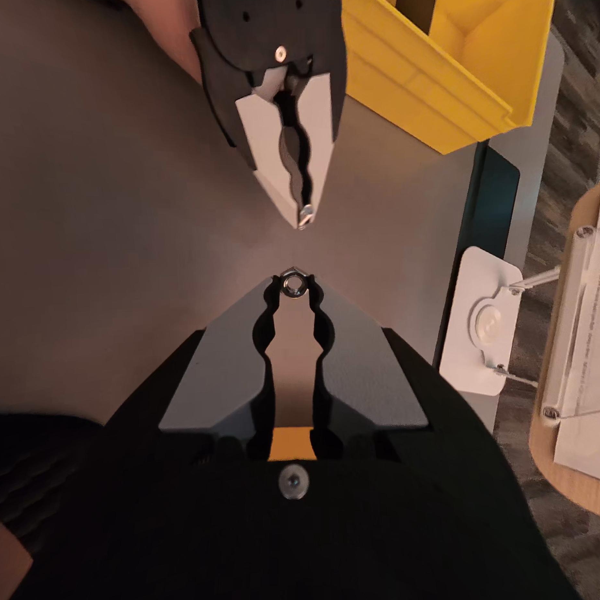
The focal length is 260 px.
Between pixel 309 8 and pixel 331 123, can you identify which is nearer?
pixel 309 8

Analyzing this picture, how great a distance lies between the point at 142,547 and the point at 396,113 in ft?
1.364

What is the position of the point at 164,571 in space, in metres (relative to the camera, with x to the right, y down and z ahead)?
(-0.021, 0.042, 0.040)

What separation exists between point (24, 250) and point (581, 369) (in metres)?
0.510

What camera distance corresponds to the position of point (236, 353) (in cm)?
8.5

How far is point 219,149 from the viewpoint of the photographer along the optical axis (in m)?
0.259

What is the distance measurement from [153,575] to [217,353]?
5.2 centimetres

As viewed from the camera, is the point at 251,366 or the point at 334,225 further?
the point at 334,225

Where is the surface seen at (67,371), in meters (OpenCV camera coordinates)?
(-0.195, 0.060, 0.217)

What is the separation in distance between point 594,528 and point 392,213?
3.687 metres

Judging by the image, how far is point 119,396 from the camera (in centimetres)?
23.2

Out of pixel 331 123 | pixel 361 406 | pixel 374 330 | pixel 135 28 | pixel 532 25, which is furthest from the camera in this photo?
pixel 532 25

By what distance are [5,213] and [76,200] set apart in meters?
0.047

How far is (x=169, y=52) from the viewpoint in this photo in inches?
6.73

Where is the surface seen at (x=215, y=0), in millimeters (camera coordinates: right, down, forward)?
(-41, -145, 126)

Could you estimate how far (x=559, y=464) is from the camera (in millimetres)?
259

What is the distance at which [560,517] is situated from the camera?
1.994m

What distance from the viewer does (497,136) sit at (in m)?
0.430

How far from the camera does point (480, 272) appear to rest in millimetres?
420

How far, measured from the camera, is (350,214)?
0.324 m

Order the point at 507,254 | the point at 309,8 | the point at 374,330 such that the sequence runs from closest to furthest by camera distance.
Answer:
the point at 374,330, the point at 309,8, the point at 507,254

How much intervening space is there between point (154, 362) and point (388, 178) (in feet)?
1.147
